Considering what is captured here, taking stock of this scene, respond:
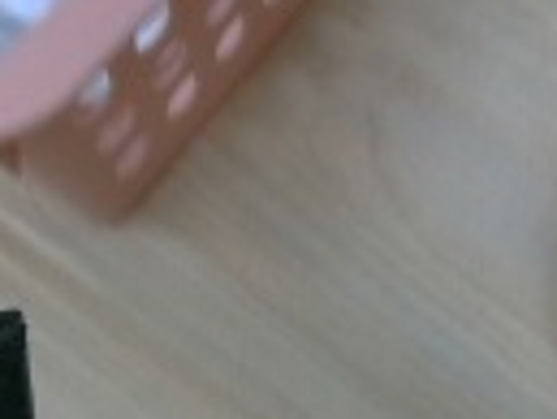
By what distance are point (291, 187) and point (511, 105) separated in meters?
0.051

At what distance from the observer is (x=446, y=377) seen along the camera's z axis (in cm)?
18.8

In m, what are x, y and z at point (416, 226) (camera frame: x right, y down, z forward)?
(0.029, 0.004, 0.197)

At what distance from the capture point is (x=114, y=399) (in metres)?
0.193

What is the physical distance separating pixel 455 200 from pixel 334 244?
0.027 metres

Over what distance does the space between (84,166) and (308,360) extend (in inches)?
2.40

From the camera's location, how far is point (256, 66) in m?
0.210

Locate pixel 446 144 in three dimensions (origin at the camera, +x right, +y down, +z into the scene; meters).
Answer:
(0.036, -0.014, 0.201)

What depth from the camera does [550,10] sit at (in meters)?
0.208

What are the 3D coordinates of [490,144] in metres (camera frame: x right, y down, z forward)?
(0.046, -0.014, 0.201)

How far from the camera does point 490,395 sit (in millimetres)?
186

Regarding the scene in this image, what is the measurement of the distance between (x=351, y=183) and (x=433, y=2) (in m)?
0.046

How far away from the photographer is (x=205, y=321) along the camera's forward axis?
19.6 cm

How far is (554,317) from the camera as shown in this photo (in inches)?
7.46

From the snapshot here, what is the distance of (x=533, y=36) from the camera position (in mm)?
206

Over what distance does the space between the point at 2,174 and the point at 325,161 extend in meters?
0.069

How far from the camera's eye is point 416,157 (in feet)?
0.660
